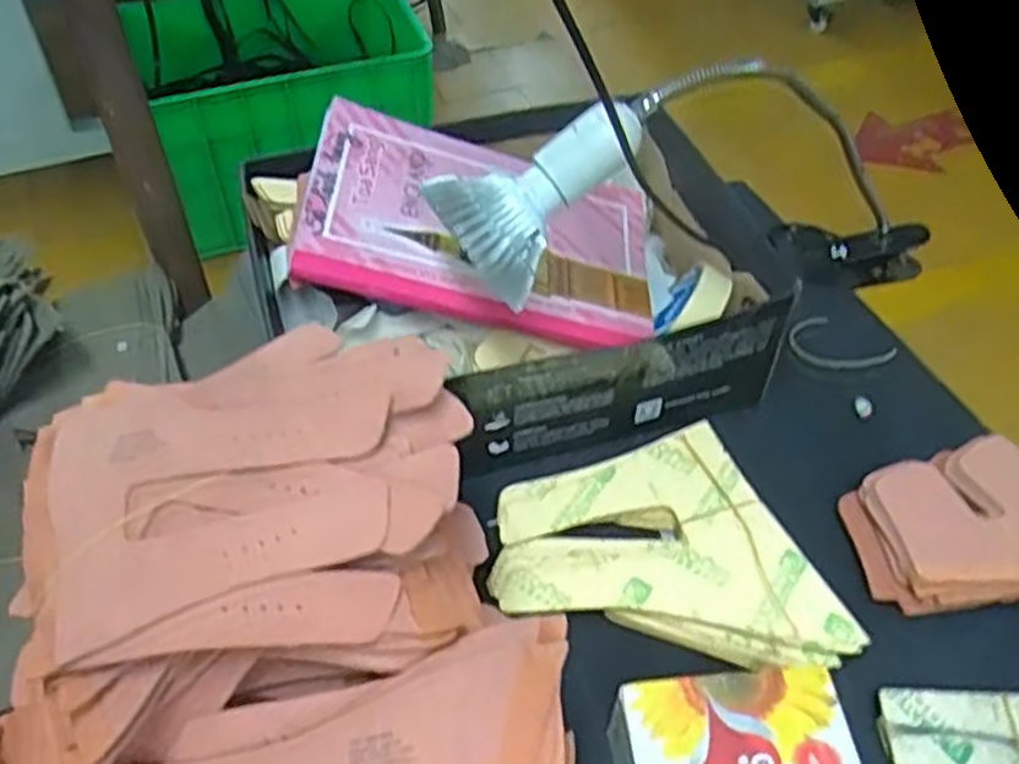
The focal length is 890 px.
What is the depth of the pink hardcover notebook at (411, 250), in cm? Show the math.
Endpoints: (300, 195), (648, 286)
Real size ≈ 25.9 cm
Size in the image = √((648 − 300)² + (286 − 195)²) = 360 px
Depth = focal length × real size ÷ size in the image = 890 × 25.9 ÷ 360 = 64.0 cm
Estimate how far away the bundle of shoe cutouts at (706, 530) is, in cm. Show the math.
Endpoints: (497, 555), (871, 641)
Real size ≈ 23.2 cm
Size in the image = √((871 − 497)² + (641 − 555)²) = 384 px
Depth = focal length × real size ÷ size in the image = 890 × 23.2 ÷ 384 = 53.8 cm
